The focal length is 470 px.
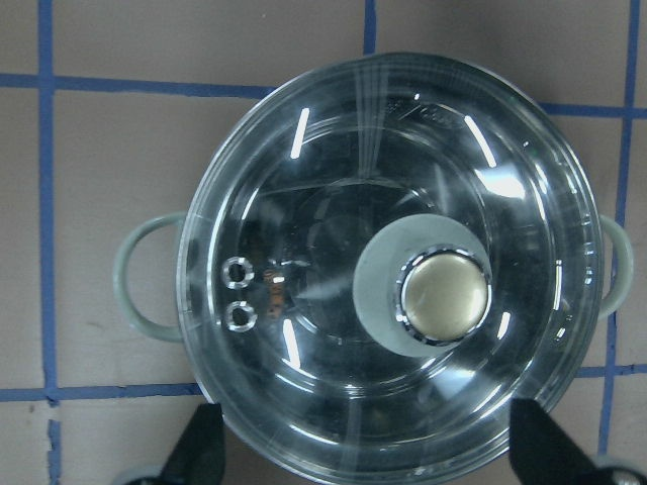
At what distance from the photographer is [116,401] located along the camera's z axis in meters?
0.373

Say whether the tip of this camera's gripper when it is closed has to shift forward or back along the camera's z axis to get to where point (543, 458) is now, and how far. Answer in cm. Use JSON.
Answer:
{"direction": "back", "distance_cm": 3.8}

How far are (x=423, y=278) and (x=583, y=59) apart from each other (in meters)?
0.326

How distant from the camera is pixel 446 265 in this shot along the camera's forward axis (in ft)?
0.661

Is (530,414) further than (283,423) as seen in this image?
No

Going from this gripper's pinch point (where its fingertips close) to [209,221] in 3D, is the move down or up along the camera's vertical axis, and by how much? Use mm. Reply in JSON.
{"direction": "up", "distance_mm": 69}

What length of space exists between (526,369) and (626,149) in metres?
0.257

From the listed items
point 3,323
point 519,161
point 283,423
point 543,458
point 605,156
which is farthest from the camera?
point 605,156

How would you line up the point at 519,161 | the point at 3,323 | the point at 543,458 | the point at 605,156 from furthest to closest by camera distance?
the point at 605,156, the point at 3,323, the point at 519,161, the point at 543,458

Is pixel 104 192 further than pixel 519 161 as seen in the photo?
Yes

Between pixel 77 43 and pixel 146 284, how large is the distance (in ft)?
0.615

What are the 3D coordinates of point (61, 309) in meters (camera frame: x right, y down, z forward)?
(-0.207, 0.053, 0.362)

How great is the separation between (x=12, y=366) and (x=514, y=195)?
387mm

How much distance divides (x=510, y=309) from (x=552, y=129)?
0.374 feet

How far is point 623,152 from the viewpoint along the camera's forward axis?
0.420m

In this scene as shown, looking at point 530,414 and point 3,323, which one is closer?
point 530,414

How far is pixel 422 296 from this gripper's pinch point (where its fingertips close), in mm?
60

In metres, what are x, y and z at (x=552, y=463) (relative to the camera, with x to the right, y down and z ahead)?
(0.057, 0.056, 0.118)

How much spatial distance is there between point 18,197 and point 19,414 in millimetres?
169

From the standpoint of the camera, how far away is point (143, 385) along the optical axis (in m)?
0.375

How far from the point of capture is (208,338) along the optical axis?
0.248m

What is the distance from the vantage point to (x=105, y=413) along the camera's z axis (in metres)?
0.373

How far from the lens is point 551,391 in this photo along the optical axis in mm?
278

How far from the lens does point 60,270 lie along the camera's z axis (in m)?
0.359

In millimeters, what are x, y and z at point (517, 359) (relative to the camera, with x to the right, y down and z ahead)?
(118, 73, 291)

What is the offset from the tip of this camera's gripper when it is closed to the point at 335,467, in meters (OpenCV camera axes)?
(-0.008, 0.069, 0.103)

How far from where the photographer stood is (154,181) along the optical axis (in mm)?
364
